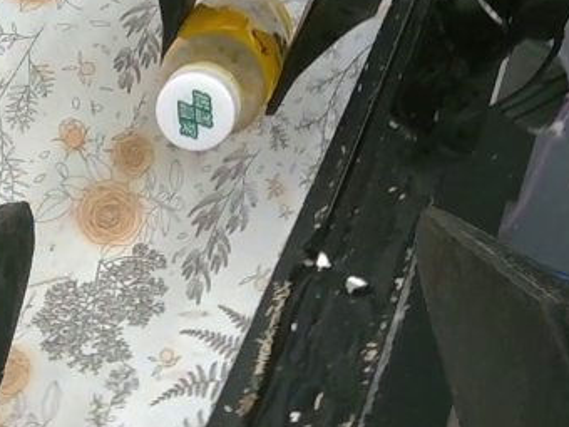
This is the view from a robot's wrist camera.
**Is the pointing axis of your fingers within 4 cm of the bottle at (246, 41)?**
no

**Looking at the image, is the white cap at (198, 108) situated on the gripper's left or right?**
left

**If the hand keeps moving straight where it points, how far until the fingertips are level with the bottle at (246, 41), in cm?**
approx. 14.0 cm

